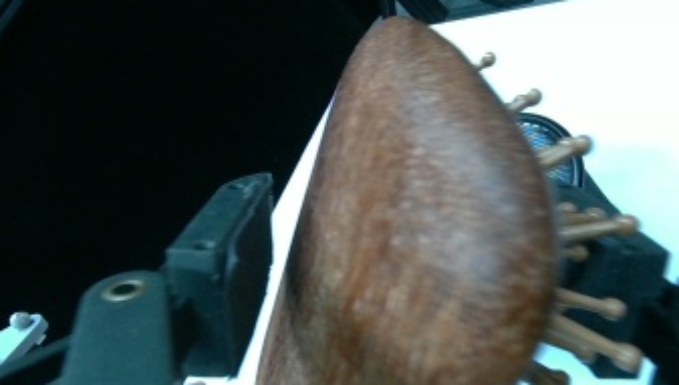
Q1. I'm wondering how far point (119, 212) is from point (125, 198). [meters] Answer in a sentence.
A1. That's roughly 0.039 m.

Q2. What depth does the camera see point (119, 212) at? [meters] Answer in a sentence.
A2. I'd estimate 1.153 m.

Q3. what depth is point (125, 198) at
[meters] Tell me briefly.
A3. About 1.155 m from the camera.

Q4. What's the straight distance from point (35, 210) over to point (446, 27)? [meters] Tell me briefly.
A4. Best guess: 1.007 m.

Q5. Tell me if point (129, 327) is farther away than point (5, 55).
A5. No.

